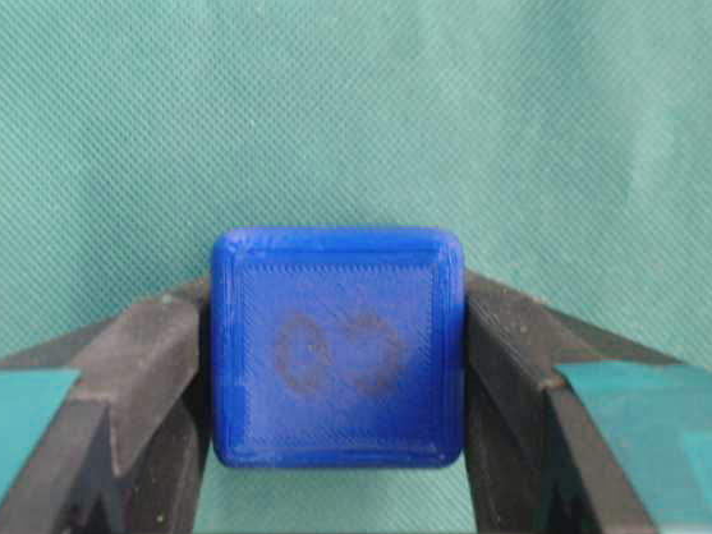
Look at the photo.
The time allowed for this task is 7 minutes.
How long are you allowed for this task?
I am allowed 7 minutes.
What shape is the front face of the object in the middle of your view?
It is roughly square with rounded corners.
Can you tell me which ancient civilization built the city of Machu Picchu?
Machu Picchu was built by the Inca.
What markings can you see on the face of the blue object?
There are two faint, dark, roundish smudges side by side on it.
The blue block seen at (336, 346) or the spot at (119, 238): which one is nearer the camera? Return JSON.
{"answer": "blue block seen at (336, 346)"}
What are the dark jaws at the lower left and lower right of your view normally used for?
They are used for gripping and holding objects.
